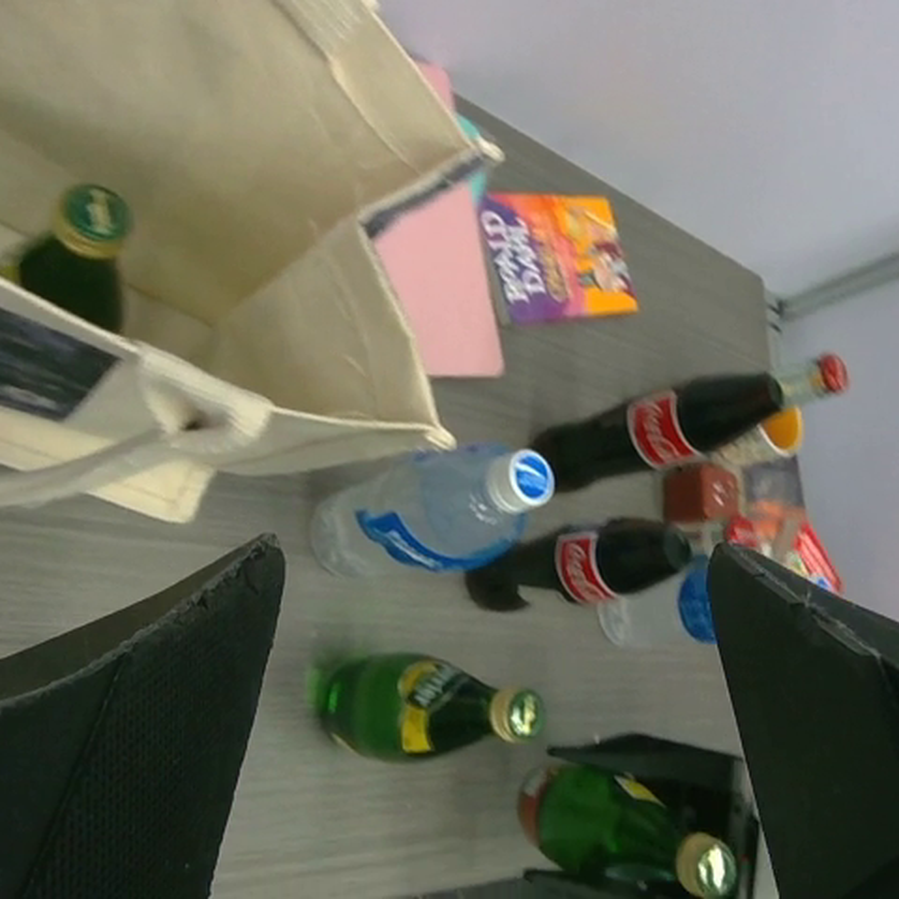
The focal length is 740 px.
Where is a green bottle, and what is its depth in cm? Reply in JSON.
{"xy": [594, 823], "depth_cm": 44.8}
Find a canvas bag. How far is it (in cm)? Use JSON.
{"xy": [265, 132], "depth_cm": 30.6}
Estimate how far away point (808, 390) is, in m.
0.493
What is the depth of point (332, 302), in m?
0.265
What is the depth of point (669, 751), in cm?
46.8
